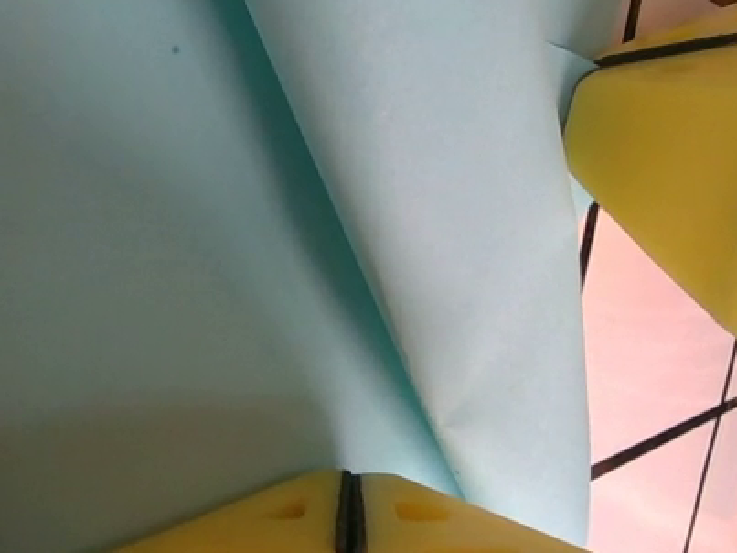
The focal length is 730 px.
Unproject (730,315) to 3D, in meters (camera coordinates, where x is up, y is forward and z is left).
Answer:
(-0.005, 0.096, -0.047)

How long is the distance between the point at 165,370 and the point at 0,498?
0.018 meters

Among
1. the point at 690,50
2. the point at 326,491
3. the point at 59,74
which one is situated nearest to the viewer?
the point at 59,74

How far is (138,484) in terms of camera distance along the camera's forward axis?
2.91 inches

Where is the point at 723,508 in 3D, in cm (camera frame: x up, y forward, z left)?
(-7.5, 24.0, -11.4)

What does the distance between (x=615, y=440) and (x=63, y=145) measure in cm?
13.8

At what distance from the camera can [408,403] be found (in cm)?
10.3

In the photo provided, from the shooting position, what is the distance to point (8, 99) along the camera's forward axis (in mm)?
55

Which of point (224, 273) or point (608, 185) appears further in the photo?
point (608, 185)

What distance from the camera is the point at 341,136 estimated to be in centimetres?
7.7

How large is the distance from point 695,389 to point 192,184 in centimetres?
16.3

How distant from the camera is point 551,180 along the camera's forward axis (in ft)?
0.361

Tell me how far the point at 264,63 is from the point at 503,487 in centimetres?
8.1

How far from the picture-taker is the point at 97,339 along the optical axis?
0.066m

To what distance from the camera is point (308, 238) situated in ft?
0.268

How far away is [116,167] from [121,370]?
0.064ft

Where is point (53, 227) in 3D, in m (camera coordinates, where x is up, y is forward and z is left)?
(0.004, 0.061, 0.027)

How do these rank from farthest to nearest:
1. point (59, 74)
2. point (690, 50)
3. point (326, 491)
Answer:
1. point (690, 50)
2. point (326, 491)
3. point (59, 74)

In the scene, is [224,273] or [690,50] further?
[690,50]

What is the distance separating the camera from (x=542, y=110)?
105 mm

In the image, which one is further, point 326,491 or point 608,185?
point 608,185

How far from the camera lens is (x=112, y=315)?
0.067 meters
